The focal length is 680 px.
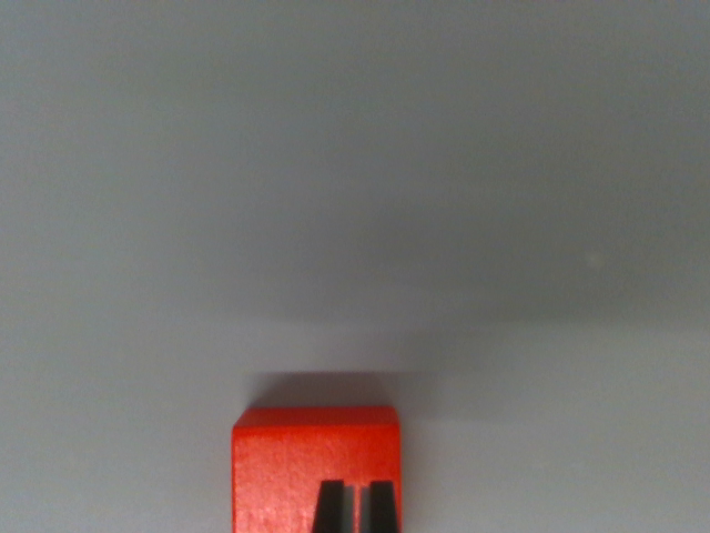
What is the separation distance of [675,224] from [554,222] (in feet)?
0.112

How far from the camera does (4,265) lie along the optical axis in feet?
0.636

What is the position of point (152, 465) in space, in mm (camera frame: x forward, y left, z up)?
(197, 60, -55)

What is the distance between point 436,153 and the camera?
0.193 m

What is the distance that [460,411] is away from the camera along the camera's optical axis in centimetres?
19.7

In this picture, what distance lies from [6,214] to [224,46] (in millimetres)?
78

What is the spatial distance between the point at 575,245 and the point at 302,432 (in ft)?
0.305

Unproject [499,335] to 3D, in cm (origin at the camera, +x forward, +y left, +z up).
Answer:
(19.6, -4.0, -1.8)

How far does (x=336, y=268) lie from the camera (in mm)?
195

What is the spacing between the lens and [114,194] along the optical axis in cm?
19.3

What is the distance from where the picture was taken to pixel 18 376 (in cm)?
19.5

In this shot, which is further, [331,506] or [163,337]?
[163,337]

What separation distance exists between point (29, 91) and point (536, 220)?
0.147 metres

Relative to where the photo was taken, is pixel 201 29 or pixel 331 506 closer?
pixel 331 506

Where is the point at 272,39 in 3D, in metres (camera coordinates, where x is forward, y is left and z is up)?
(0.191, 0.025, 0.066)

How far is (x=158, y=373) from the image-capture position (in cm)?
19.6

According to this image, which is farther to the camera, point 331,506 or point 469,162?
point 469,162

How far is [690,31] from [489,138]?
0.063 meters

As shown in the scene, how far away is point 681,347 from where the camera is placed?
19.6cm

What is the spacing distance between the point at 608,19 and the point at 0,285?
18.7 cm

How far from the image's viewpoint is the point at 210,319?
0.641ft
